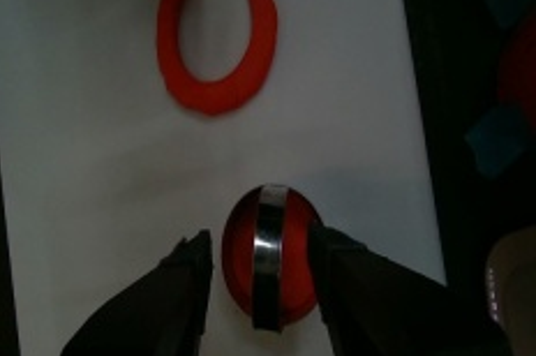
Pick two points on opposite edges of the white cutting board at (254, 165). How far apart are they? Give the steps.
Real size ≈ 25.6 cm
Opposite edges: (6, 192), (424, 147)
Size in pixels = √((424 − 6)² + (192 − 147)²) = 420 px
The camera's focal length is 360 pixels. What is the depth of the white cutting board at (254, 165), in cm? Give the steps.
Distance = focal length × real size / size in pixels = 360 × 25.6 / 420 = 21.9 cm
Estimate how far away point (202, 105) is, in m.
0.208
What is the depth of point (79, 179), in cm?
22.7
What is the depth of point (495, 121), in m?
0.184
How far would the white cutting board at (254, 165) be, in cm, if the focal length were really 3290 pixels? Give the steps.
Distance = focal length × real size / size in pixels = 3290 × 25.6 / 420 = 200.5 cm
